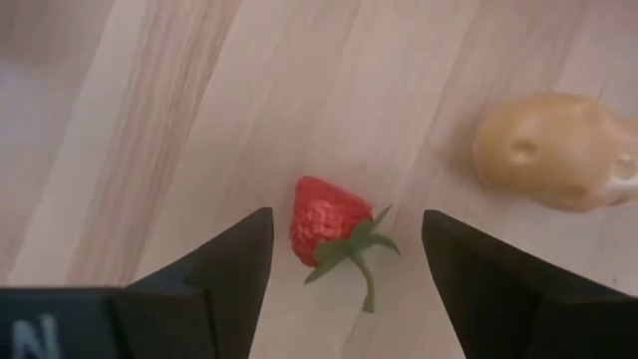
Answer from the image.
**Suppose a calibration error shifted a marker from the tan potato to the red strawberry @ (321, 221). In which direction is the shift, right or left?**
left

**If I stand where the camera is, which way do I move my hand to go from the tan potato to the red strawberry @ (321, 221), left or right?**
left

